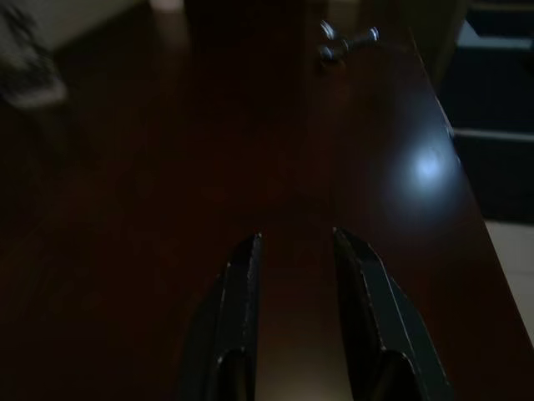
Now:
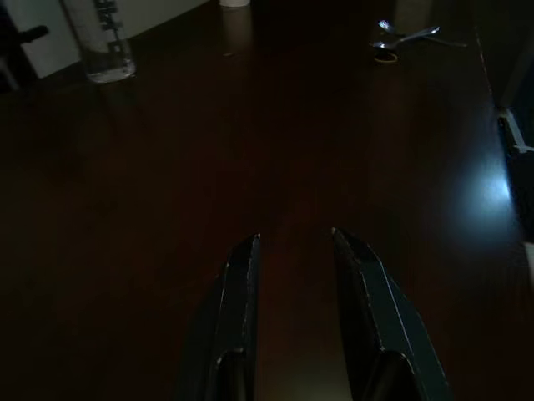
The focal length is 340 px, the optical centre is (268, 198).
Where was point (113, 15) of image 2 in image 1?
[30, 29]
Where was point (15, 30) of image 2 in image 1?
out of view
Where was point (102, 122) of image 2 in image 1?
[33, 155]
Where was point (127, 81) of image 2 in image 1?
[56, 102]
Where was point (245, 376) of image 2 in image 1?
on the gripper
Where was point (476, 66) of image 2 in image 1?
[418, 69]
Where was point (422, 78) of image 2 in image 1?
[372, 84]
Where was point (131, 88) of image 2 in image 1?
[63, 110]
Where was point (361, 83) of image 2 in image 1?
[314, 92]
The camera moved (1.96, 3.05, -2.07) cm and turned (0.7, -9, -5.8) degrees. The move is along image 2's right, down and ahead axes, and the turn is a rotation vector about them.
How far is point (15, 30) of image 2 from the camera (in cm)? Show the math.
In image 1: out of view, so can't triangulate
Depth by eye ≈ 103.9 cm
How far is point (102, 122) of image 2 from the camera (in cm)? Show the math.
In image 1: (33, 155)
Lens distortion: small
Without the rotation = (33, 155) rotated by (-0.7, 9, 5.8) degrees = (110, 144)
Parallax in y = 144 - 122 = 22 px
Pixels from centre = 144 - 198 = -54 px
Depth = (focal length * move down - pixels from centre * move ahead) / parallax = (340 * 3.05 - (-54) * (-2.07)) / 22 = (1037 - 111.78) / 22 = 925.22 / 22 = 42.1 cm
